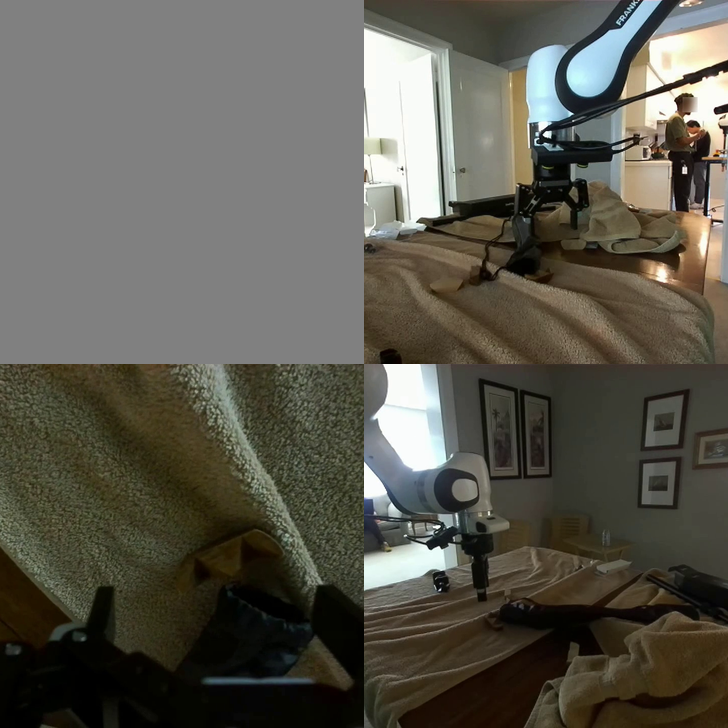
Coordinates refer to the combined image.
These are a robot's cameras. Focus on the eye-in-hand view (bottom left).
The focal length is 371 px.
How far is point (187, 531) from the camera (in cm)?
26.8
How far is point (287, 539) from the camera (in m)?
0.247
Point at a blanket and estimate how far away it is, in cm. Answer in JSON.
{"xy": [134, 495], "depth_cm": 25.6}
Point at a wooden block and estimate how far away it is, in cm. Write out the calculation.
Position in the image: (225, 560)
Edge pixels: (175, 578), (277, 540)
Apparent span = sqrt((277 - 175)^2 + (578 - 540)^2) = 109 px
Physical span: about 7.4 cm
Distance from the camera = focal length * physical span / apparent span = 371 * 7.4 / 109 = 25.2 cm
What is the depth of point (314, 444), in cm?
24.2
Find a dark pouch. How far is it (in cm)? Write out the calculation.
Position in the image: (244, 640)
Edge pixels: (207, 623), (290, 669)
Apparent span = sqrt((290 - 207)^2 + (669 - 623)^2) = 95 px
Physical span: about 6.5 cm
Distance from the camera = focal length * physical span / apparent span = 371 * 6.5 / 95 = 25.4 cm
